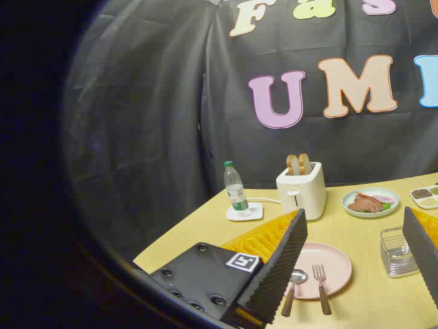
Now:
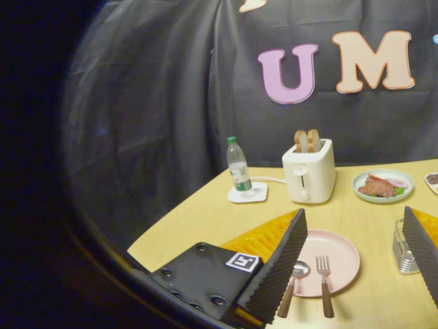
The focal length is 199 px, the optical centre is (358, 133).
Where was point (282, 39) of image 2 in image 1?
[271, 65]
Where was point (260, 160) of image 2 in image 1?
[254, 182]
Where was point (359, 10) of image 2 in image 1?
[343, 34]
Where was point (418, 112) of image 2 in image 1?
[401, 132]
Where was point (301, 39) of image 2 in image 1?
[289, 65]
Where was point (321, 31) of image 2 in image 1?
[307, 58]
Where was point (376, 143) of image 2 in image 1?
[363, 163]
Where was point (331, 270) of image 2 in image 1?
[327, 276]
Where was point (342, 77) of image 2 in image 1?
[328, 103]
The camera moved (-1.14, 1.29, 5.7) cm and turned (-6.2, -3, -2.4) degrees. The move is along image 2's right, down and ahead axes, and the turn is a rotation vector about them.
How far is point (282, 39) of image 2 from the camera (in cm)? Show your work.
Match in image 1: (271, 65)
Lens distortion: too large to triangulate
Depth by eye ≈ 80.5 cm
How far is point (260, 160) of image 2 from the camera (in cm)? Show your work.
Match in image 1: (254, 182)
Lens distortion: too large to triangulate
Depth by eye ≈ 92.7 cm
